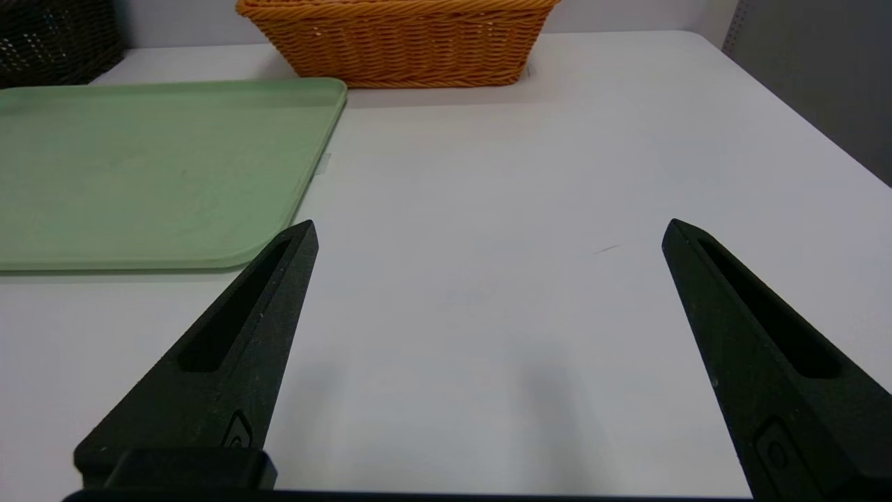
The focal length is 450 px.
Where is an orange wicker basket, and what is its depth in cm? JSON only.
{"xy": [370, 42], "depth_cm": 41.6}
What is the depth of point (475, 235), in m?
0.28
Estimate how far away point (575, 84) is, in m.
0.45
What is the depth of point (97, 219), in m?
0.31
